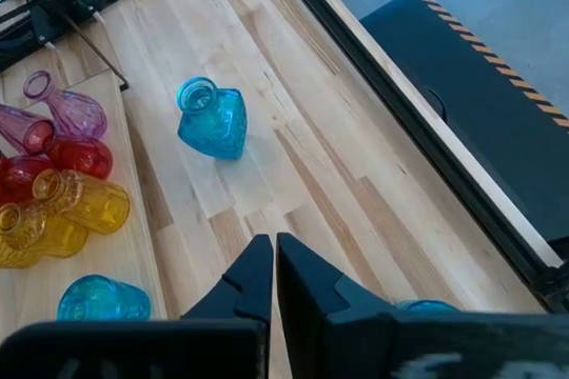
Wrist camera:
Looking at this frame, how far are the fingertips from the tight cluster held pink vases?
Close to 41.3 cm.
Looking at this frame, how far are the fingertips from the cyan vase?
Close to 29.3 cm.
